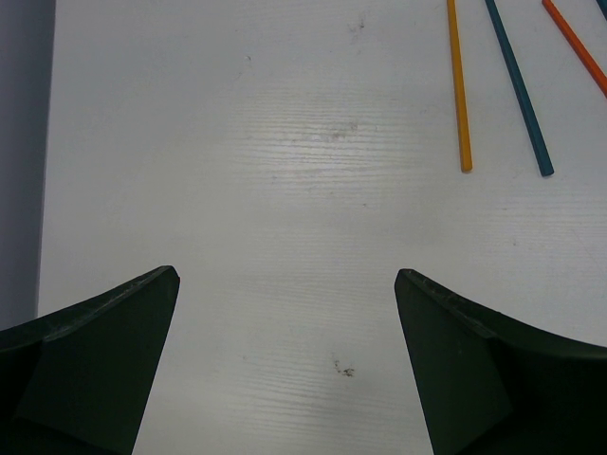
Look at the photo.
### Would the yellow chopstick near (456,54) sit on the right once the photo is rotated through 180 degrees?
no

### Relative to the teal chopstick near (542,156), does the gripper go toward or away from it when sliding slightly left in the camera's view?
away from

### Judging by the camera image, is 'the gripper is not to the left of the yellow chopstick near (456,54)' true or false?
false

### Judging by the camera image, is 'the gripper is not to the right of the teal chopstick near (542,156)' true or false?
true

